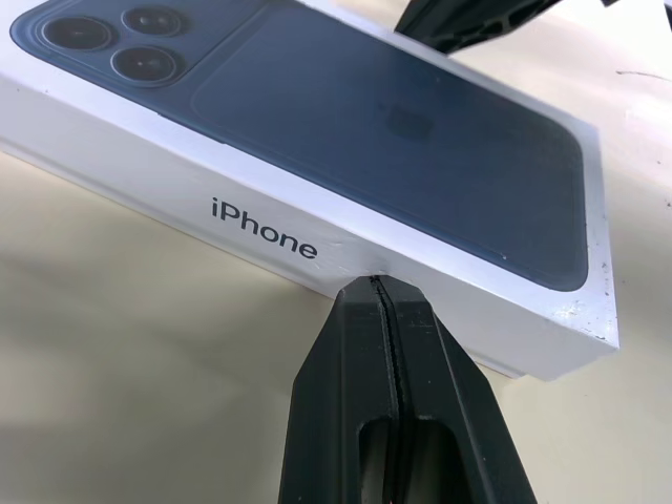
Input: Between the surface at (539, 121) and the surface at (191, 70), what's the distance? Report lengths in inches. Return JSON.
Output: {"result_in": 4.4}
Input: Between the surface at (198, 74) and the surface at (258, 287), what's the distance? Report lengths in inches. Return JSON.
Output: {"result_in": 2.2}
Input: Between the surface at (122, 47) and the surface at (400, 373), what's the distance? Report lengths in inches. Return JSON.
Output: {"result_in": 4.0}
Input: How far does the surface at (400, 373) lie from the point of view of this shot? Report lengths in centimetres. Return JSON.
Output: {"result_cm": 6.3}
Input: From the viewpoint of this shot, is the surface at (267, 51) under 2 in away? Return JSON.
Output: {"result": false}
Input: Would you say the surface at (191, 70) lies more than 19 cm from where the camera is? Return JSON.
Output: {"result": false}
